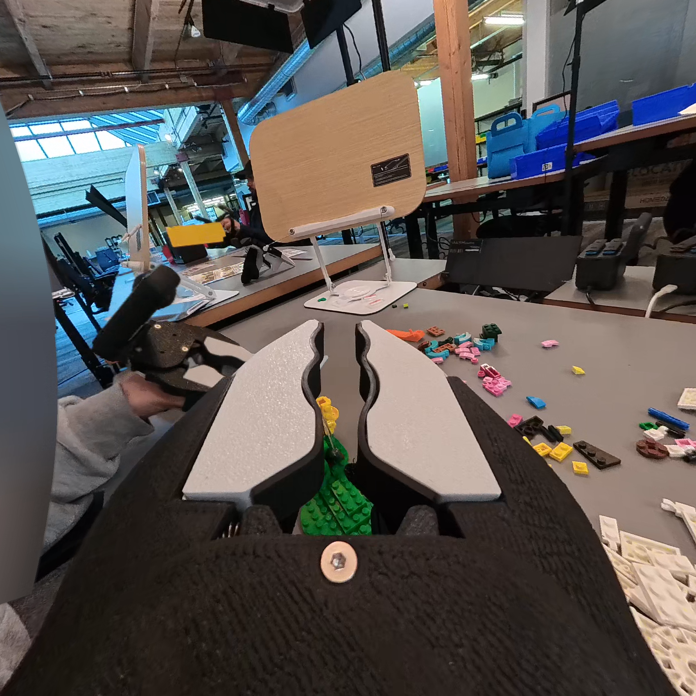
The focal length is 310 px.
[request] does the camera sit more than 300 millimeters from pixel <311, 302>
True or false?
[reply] True.
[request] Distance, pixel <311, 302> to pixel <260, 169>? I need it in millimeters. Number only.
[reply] 291
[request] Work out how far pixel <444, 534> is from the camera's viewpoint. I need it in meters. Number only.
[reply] 0.064
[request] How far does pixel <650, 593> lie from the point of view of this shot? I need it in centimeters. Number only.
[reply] 15.6
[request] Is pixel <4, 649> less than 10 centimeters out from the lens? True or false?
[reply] False.
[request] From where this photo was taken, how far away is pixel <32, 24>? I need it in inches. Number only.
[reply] 135.8
